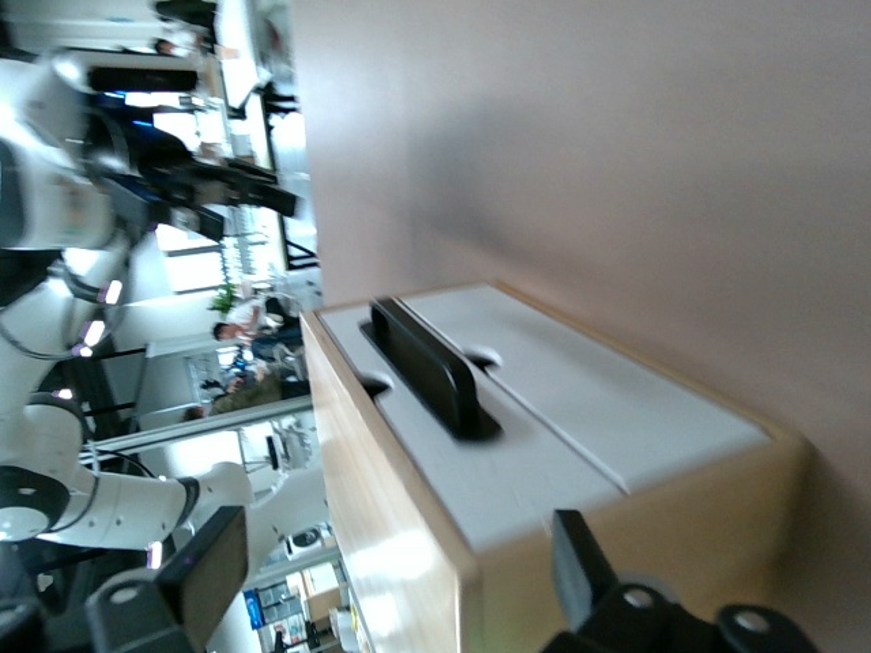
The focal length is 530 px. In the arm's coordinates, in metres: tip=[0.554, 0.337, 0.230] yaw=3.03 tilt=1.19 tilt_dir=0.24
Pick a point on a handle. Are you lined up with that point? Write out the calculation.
Handle: at (437, 374)
Where the gripper would land, going straight down: (857, 365)
Error right in the image ≈ -0.125 m
Error up in the image ≈ -0.030 m
Image right, in the arm's axes = (cos(yaw), sin(yaw)) = (cos(3.03), sin(3.03)) = (-0.994, 0.111)
Image up, in the arm's axes = (-sin(yaw), cos(yaw)) = (-0.111, -0.994)
Move = error right · image right + error up · image up = -0.125 · (-0.994, 0.111) + (-0.030) · (-0.111, -0.994) = (0.128, 0.016) m
Goal = tip + move = (0.554, 0.337) + (0.128, 0.016) = (0.682, 0.353) m
Length of the move = √(0.128² + 0.016²) = 0.129 m
Lined up (within 0.02 m)? 0.129 ≥ 0.02, so no
